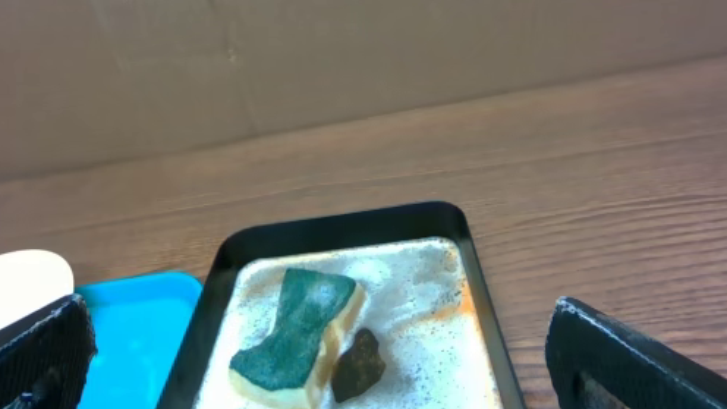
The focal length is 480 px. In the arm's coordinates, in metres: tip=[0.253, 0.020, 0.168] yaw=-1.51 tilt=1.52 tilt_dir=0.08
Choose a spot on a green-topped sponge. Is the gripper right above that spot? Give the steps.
Green-topped sponge: at (280, 370)
Going straight down, the gripper lands: below the picture
Offset right in the picture ≈ -0.056 m
Offset up in the picture ≈ 0.110 m
Picture right, in the arm's axes = (cos(yaw), sin(yaw)) = (cos(-1.51), sin(-1.51)) = (0.061, -0.998)
Picture up, in the arm's axes = (-sin(yaw), cos(yaw)) = (0.998, 0.061)
Move = offset right × picture right + offset up × picture up = -0.056 × (0.061, -0.998) + 0.110 × (0.998, 0.061) = (0.106, 0.063) m
New position = tip + move = (0.253, 0.020) + (0.106, 0.063) = (0.359, 0.083) m
Length of the move = √(0.106² + 0.063²) = 0.123 m
Lined up (within 0.02 m)? 0.123 ≥ 0.02, so no
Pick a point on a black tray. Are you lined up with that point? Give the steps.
Black tray: at (424, 220)
Going straight down, the gripper lands: below the picture
Offset right in the picture ≈ 0.045 m
Offset up in the picture ≈ 0.230 m
Picture right, in the arm's axes = (cos(yaw), sin(yaw)) = (cos(-1.51), sin(-1.51)) = (0.061, -0.998)
Picture up, in the arm's axes = (-sin(yaw), cos(yaw)) = (0.998, 0.061)
Move = offset right × picture right + offset up × picture up = 0.045 × (0.061, -0.998) + 0.230 × (0.998, 0.061) = (0.232, -0.031) m
New position = tip + move = (0.253, 0.020) + (0.232, -0.031) = (0.485, -0.011) m
Length of the move = √(0.232² + (-0.031)²) = 0.234 m
Lined up (within 0.02 m)? 0.234 ≥ 0.02, so no
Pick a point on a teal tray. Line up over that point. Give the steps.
Teal tray: at (139, 305)
Going straight down, the gripper lands: below the picture
Offset right in the picture ≈ -0.193 m
Offset up in the picture ≈ 0.215 m
Picture right, in the arm's axes = (cos(yaw), sin(yaw)) = (cos(-1.51), sin(-1.51)) = (0.061, -0.998)
Picture up, in the arm's axes = (-sin(yaw), cos(yaw)) = (0.998, 0.061)
Move = offset right × picture right + offset up × picture up = -0.193 × (0.061, -0.998) + 0.215 × (0.998, 0.061) = (0.203, 0.206) m
New position = tip + move = (0.253, 0.020) + (0.203, 0.206) = (0.456, 0.226) m
Length of the move = √(0.203² + 0.206²) = 0.289 m
Lined up already (within 0.02 m)? 0.289 ≥ 0.02, so no
